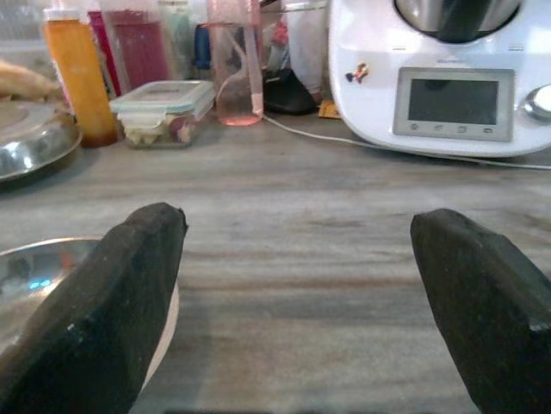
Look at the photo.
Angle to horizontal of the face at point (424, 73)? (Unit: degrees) 45
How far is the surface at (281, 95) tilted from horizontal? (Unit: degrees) 65
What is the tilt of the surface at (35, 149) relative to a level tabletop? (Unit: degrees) 56
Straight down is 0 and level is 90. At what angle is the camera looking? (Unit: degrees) 58
